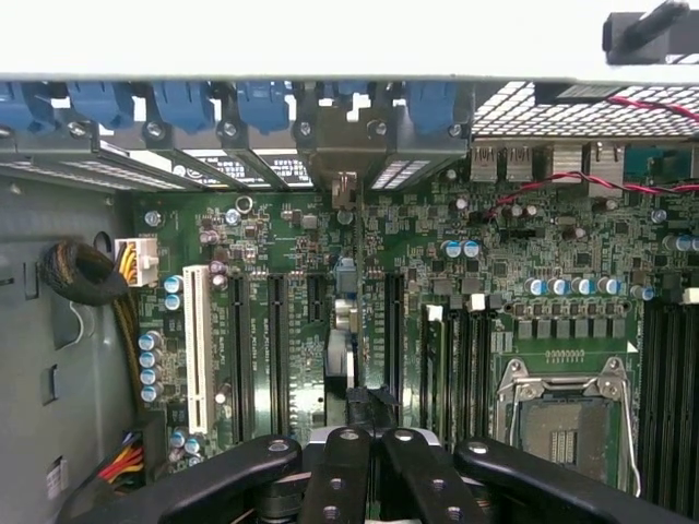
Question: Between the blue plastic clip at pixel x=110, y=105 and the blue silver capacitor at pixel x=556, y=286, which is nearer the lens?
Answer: The blue plastic clip.

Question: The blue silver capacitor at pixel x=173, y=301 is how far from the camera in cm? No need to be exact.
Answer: About 22 centimetres.

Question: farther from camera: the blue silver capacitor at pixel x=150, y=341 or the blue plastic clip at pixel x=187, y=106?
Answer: The blue silver capacitor.

